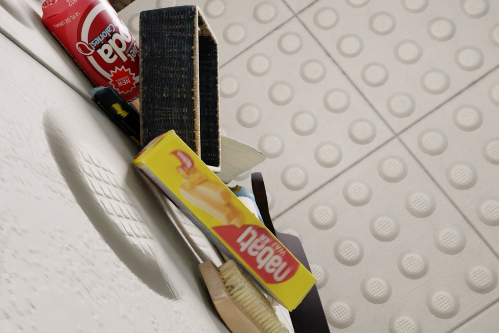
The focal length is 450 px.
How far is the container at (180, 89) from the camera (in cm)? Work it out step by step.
Opposite edges: (198, 6), (202, 160)
True size ≈ 19.2 cm
Apparent size = √((202 - 198)² + (160 - 6)²) = 154 px
Depth = focal length · true size / apparent size = 450 · 19.2 / 154 = 56.1 cm
